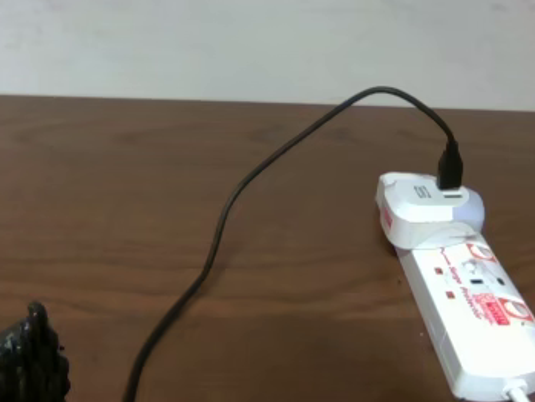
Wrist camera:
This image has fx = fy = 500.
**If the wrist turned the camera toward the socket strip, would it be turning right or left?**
right

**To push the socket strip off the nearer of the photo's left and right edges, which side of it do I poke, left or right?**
left

